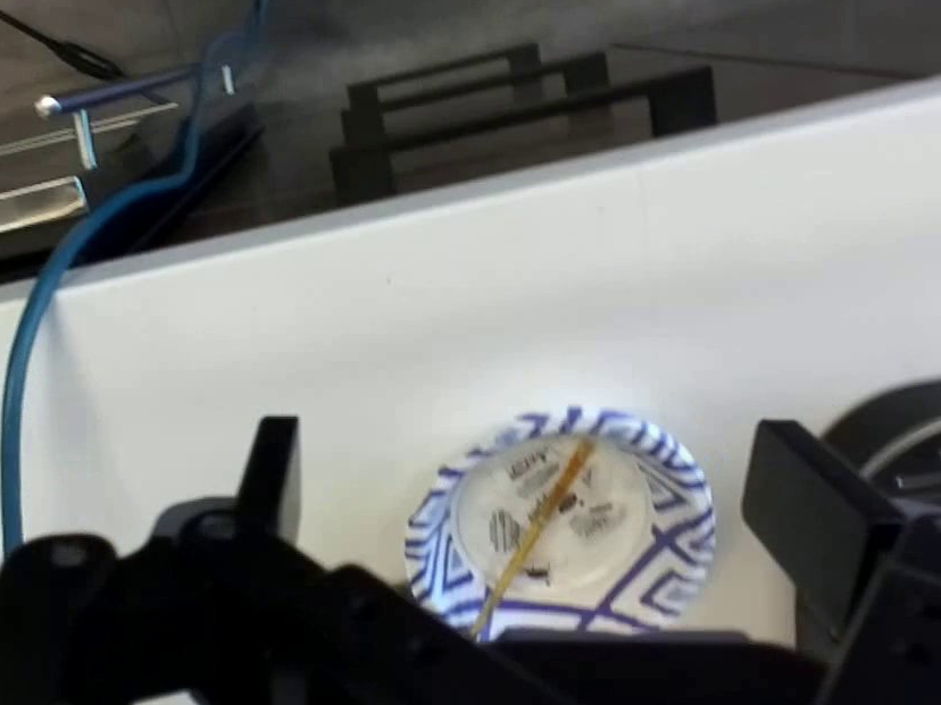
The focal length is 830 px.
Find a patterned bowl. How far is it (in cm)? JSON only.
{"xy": [618, 561], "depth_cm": 43.8}
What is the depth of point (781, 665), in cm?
9.3
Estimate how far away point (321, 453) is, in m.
0.42
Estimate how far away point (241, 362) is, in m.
0.40
